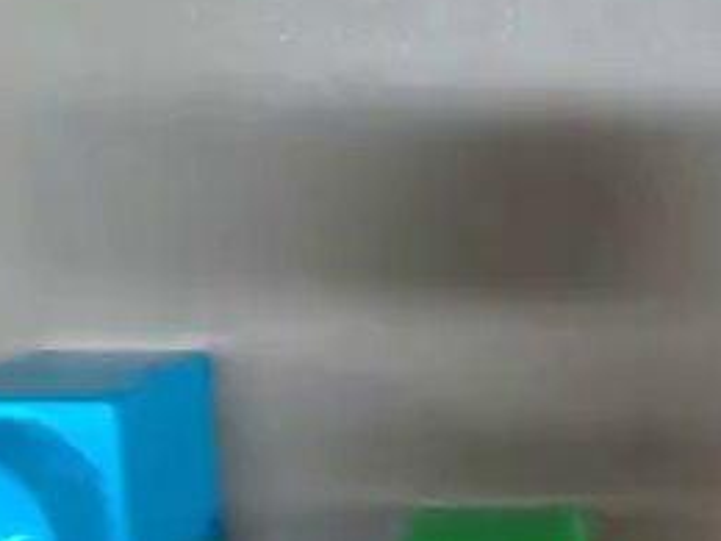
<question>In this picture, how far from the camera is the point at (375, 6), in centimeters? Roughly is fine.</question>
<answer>18 cm</answer>
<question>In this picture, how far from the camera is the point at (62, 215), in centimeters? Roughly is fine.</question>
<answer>19 cm</answer>
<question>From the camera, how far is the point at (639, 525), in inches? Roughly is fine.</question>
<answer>7 in</answer>
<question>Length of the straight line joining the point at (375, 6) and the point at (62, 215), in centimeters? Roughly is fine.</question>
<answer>6 cm</answer>
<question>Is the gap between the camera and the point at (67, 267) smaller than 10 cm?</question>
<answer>no</answer>
